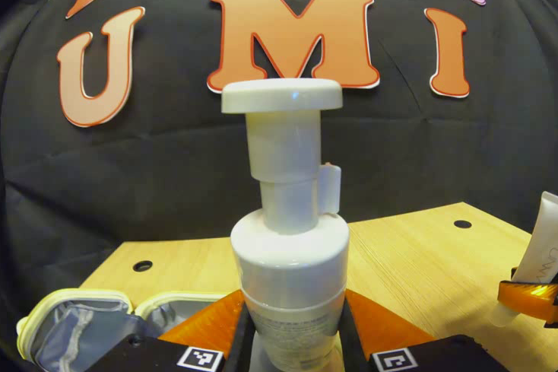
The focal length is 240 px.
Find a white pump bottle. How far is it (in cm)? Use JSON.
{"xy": [286, 246], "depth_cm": 8.7}
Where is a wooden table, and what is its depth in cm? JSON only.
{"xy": [413, 267], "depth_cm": 42.4}
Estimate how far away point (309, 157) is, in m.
0.082
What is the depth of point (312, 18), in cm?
39.9
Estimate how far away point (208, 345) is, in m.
0.075
